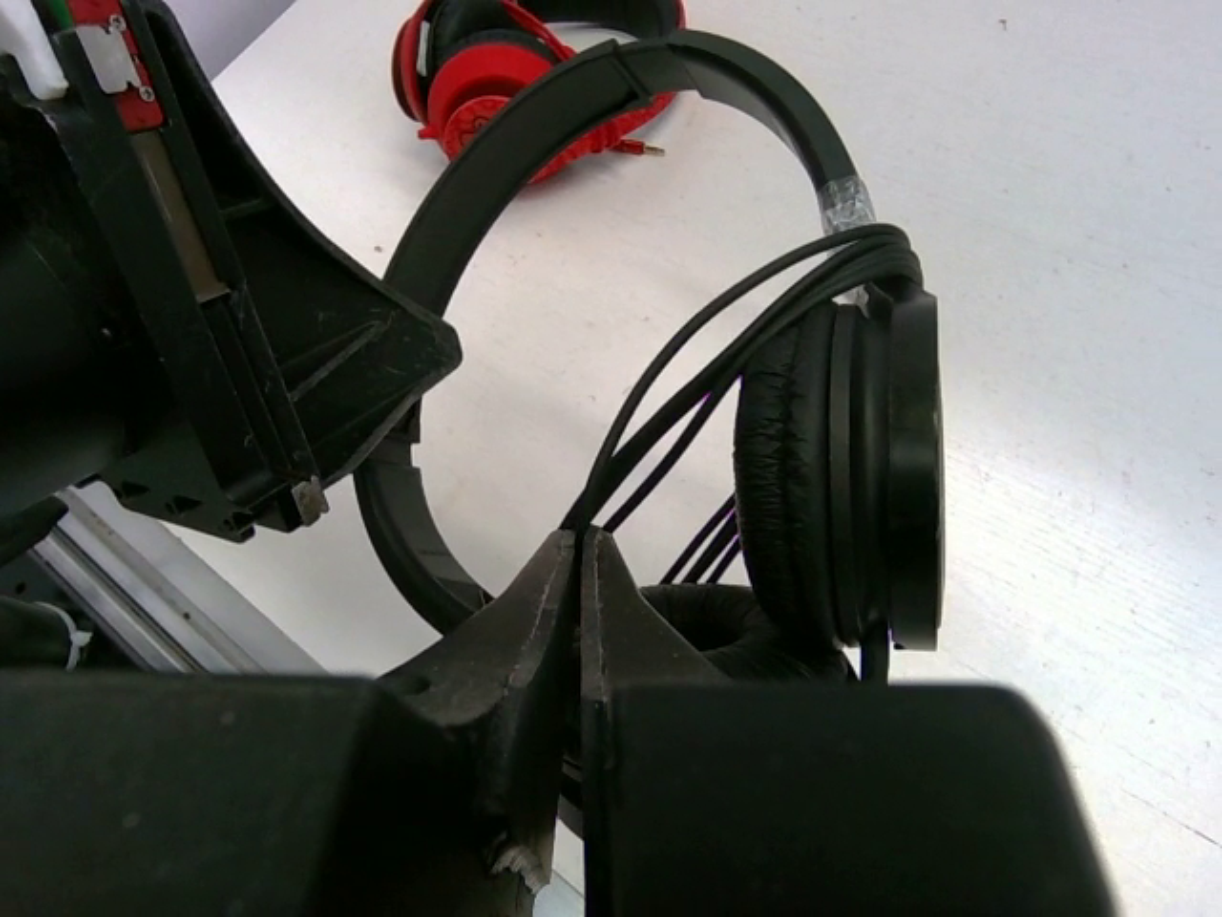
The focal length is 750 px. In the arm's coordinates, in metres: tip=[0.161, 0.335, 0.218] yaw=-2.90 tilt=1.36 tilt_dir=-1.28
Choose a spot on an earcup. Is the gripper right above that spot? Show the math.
Earcup: pixel (783, 497)
Going straight down, the gripper lands at: (693, 712)
Error right in the image ~ 0.041 m
Error up in the image ~ 0.012 m
Image right, in the arm's axes = (cos(yaw), sin(yaw)) = (cos(-2.90), sin(-2.90)) = (-0.971, -0.239)
Image up, in the arm's axes = (-sin(yaw), cos(yaw)) = (0.239, -0.971)
Move = error right * image right + error up * image up = 0.041 * (-0.971, -0.239) + 0.012 * (0.239, -0.971) = (-0.037, -0.021) m
Goal = tip + move = (0.161, 0.335) + (-0.037, -0.021) = (0.124, 0.314) m
Distance to move = sqrt((-0.037)**2 + (-0.021)**2) = 0.043 m
Lined up (within 0.02 m)? 0.043 >= 0.02, so no
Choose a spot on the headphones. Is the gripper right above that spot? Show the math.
Headphones: pixel (464, 52)
Going straight down, the gripper lands at: (693, 712)
Error right in the image ~ -0.100 m
Error up in the image ~ 0.330 m
Image right, in the arm's axes = (cos(yaw), sin(yaw)) = (cos(-2.90), sin(-2.90)) = (-0.971, -0.239)
Image up, in the arm's axes = (-sin(yaw), cos(yaw)) = (0.239, -0.971)
Move = error right * image right + error up * image up = -0.100 * (-0.971, -0.239) + 0.330 * (0.239, -0.971) = (0.176, -0.297) m
Goal = tip + move = (0.161, 0.335) + (0.176, -0.297) = (0.337, 0.038) m
Distance to move = sqrt(0.176**2 + (-0.297)**2) = 0.345 m
Lined up (within 0.02 m)? 0.345 >= 0.02, so no
